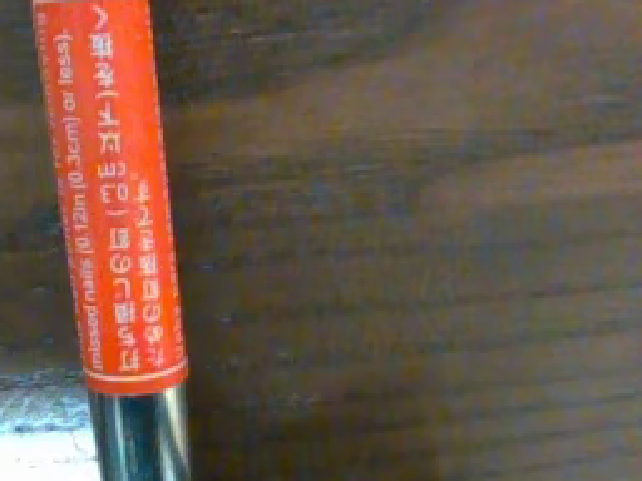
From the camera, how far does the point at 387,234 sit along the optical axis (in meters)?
0.086

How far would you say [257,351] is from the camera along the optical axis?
0.284 ft

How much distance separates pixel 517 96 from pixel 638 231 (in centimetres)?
1.9

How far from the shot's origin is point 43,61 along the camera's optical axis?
0.068 metres

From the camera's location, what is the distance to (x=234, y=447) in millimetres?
88

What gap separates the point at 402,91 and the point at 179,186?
23mm

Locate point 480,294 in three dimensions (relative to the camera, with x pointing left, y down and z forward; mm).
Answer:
(-16, 6, 90)

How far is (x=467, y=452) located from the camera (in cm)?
9.4

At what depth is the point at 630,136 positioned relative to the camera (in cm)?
8.8

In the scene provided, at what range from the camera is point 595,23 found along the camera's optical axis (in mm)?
85

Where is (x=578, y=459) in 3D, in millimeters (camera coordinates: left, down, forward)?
(-28, 25, 97)

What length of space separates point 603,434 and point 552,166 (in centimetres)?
3.1

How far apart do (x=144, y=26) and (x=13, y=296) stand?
31mm

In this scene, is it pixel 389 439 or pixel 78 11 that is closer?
pixel 78 11

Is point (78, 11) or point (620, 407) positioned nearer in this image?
point (78, 11)

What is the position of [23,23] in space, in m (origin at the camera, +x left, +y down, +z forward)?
(0.028, -0.021, 0.074)

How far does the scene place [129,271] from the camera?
70 mm

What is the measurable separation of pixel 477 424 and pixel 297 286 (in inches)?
1.03

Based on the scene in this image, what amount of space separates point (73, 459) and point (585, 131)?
0.205ft

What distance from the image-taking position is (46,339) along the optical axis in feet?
0.268
